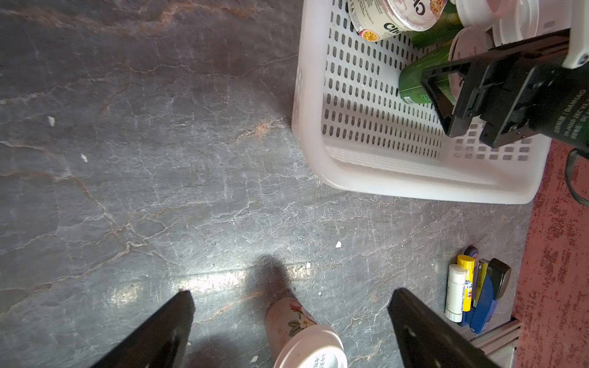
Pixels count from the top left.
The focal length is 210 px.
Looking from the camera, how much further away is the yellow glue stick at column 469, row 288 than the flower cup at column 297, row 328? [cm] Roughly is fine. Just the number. 19
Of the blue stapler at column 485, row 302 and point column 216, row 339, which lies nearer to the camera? point column 216, row 339
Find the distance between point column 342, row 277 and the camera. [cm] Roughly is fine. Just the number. 28
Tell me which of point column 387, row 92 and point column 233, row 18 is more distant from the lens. point column 387, row 92
